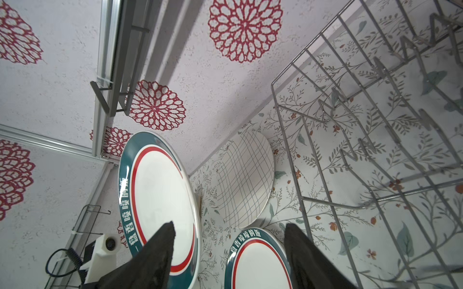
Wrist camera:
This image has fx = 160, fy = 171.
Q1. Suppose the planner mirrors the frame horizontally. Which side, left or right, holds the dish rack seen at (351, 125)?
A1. left

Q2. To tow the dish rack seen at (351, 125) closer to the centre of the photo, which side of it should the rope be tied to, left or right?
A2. left

